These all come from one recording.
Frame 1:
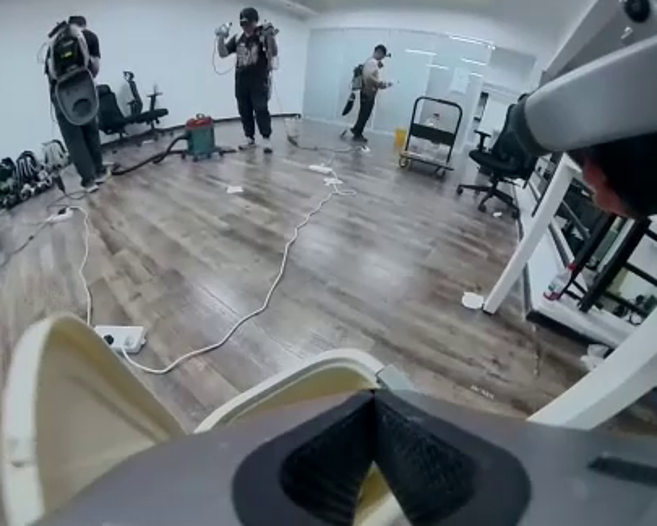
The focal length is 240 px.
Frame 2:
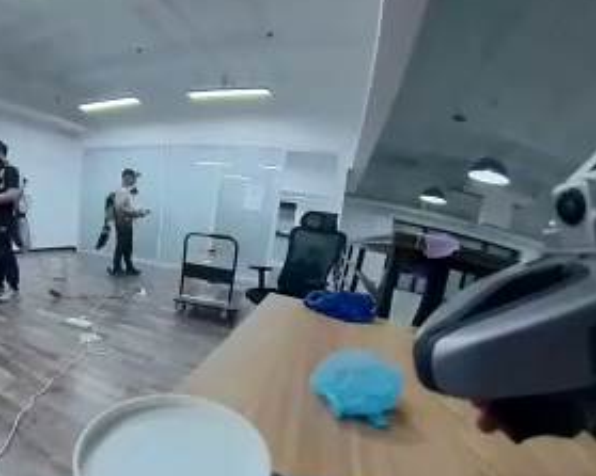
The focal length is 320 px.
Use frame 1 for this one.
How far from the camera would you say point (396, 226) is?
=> 5 feet.
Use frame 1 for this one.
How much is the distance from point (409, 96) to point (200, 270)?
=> 18 feet.
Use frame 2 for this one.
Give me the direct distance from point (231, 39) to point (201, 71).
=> 3 feet.
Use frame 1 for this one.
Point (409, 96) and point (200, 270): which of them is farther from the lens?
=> Point (409, 96).
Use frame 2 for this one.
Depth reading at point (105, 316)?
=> 8 feet.
